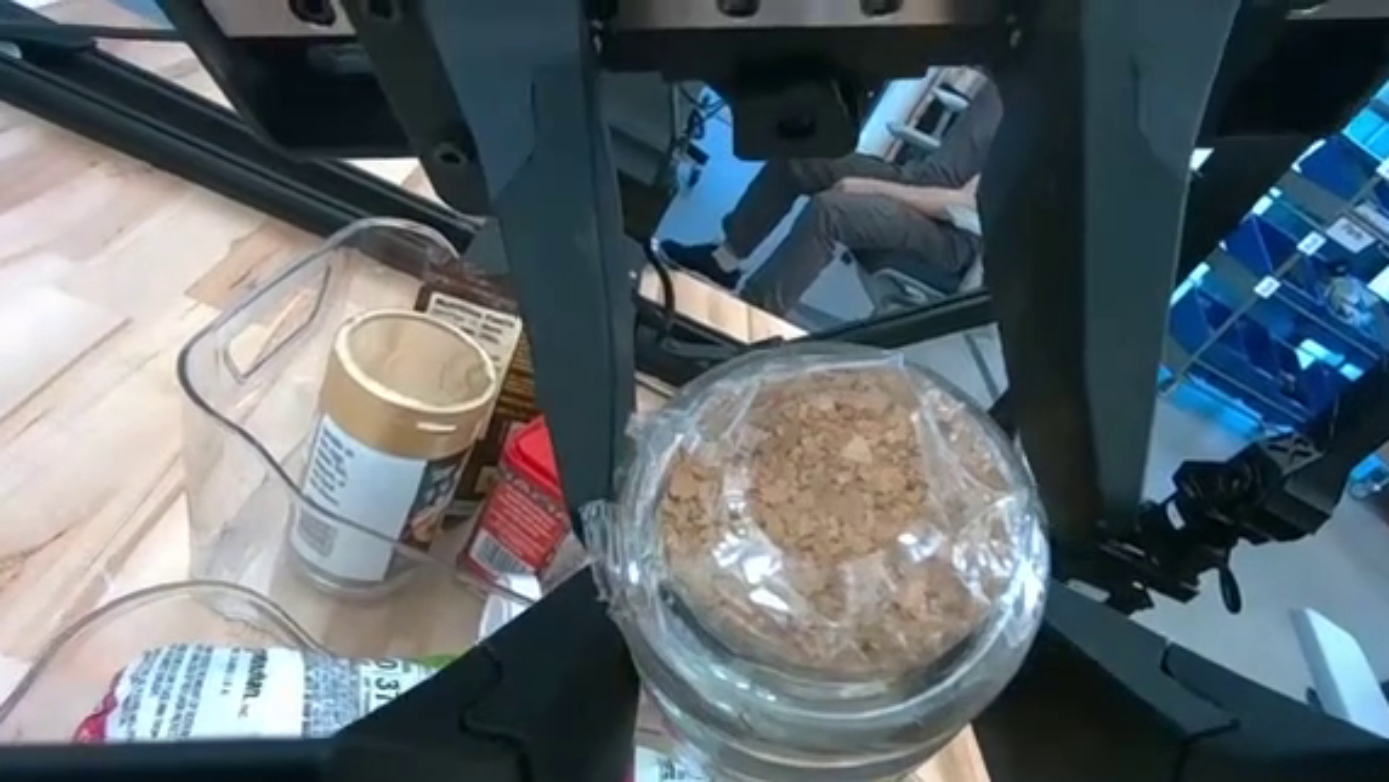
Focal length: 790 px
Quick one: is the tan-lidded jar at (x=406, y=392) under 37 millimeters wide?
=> Nope
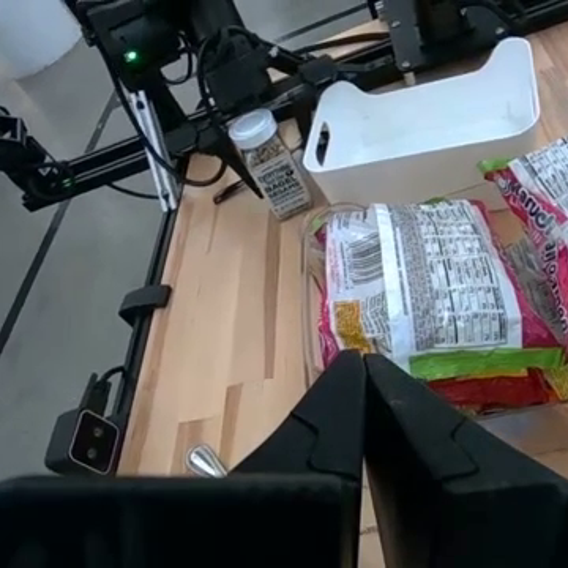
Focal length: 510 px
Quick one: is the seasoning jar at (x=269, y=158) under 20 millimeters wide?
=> Nope
